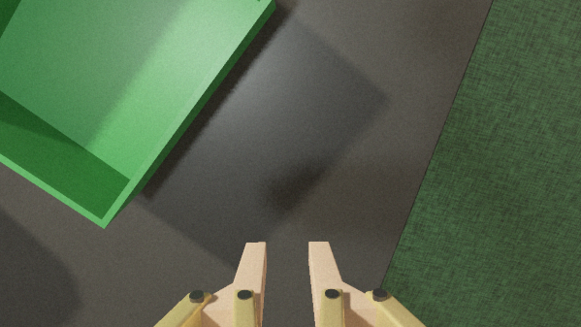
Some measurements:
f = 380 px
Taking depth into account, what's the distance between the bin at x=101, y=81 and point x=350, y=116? 0.179 m
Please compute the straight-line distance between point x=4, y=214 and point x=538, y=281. 1.392 m
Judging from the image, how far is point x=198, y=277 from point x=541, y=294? 1.294 m
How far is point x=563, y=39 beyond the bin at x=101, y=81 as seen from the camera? 0.718 m
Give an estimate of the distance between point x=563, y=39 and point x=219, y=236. 1.081 m
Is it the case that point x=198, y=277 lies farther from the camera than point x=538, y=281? nope
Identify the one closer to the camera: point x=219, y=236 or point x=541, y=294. point x=219, y=236
